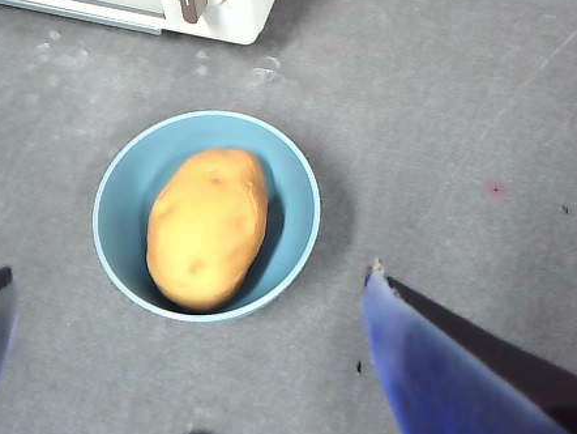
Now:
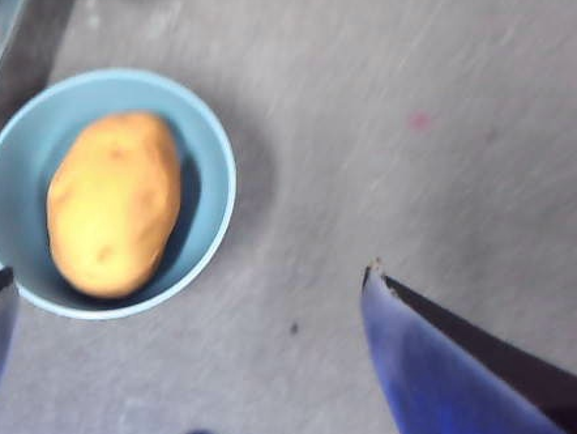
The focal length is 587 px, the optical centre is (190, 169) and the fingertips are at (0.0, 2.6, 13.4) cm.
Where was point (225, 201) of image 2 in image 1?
[308, 234]
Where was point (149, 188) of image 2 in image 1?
[241, 214]
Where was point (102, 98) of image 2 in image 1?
[206, 134]
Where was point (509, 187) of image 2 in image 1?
out of view
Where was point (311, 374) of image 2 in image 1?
[371, 411]
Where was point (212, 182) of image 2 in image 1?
[295, 218]
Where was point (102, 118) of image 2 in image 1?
[205, 150]
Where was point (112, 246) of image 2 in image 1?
[204, 260]
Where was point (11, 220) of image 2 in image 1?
[117, 229]
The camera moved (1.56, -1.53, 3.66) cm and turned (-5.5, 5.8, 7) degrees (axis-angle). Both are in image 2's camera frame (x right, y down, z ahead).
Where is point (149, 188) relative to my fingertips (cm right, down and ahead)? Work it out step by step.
In image 1: (241, 214)
Lens distortion: small
Corrected for the turn = (241, 214) rotated by (5.5, -5.8, -7) degrees = (183, 155)
Disparity in x = 183 − 149 = 34 px
Pixels from centre = 183 − 190 = -7 px
Depth = (focal length × move right − pixels from centre × move ahead) / disparity = (587 × 1.56 − (-7) × 3.66) / 34 = (915.72 − (-25.62)) / 34 = 941.34 / 34 = 27.7 cm
Right of the camera = (x − centre x) × depth / focal length = (149 − 190) × 27.7 / 587 = -1.9 cm
Down from the camera = (y − centre y) × depth / focal length = (188 − 169) × 27.7 / 587 = 0.9 cm
From the fingertips = (right, down, depth) − fingertips = (-1.9, 0.9, 27.7) − (0.0, 2.6, 13.4) = (-1.9, -1.7, 14.3) cm
Between the fingers? no
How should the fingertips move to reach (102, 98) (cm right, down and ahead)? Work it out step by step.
In image 1: (206, 134)
Lens distortion: small
Corrected for the turn = (206, 134) rotated by (5.5, -5.8, -7) degrees = (139, 79)
Disparity in x = 139 − 102 = 37 px
Pixels from centre = 139 − 190 = -51 px
Depth = (focal length × move right − pixels from centre × move ahead) / disparity = (587 × 1.56 − (-51) × 3.66) / 37 = (915.72 − (-186.66)) / 37 = 1102.38 / 37 = 29.8 cm
Right of the camera = (x − centre x) × depth / focal length = (102 − 190) × 29.8 / 587 = -4.5 cm
Down from the camera = (y − centre y) × depth / focal length = (98 − 169) × 29.8 / 587 = -3.6 cm
From the fingertips = (right, down, depth) − fingertips = (-4.5, -3.6, 29.8) − (0.0, 2.6, 13.4) = (-4.5, -6.2, 16.4) cm
Between the fingers? no
